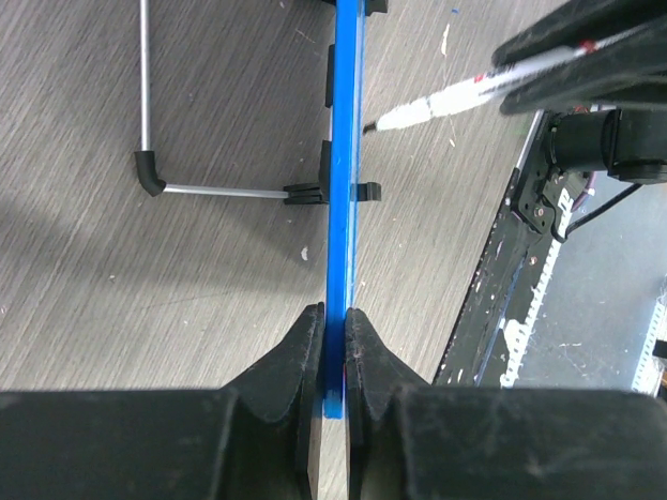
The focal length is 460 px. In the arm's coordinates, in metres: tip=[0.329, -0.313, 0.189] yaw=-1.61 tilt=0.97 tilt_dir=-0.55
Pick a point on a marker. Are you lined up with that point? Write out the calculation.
Marker: at (470, 93)
Where the gripper would land, going straight down: (174, 272)
Offset right in the picture ≈ 0.056 m
Offset up in the picture ≈ 0.077 m
Picture right, in the arm's axes = (cos(yaw), sin(yaw)) = (cos(-1.61), sin(-1.61)) = (-0.039, -0.999)
Picture up, in the arm's axes = (-sin(yaw), cos(yaw)) = (0.999, -0.039)
Move = offset right · picture right + offset up · picture up = 0.056 · (-0.039, -0.999) + 0.077 · (0.999, -0.039) = (0.075, -0.059) m
Goal = tip + move = (0.329, -0.313) + (0.075, -0.059) = (0.404, -0.372) m
Distance to move = √(0.075² + (-0.059)²) = 0.095 m
Lined up (within 0.02 m)? 0.095 ≥ 0.02, so no
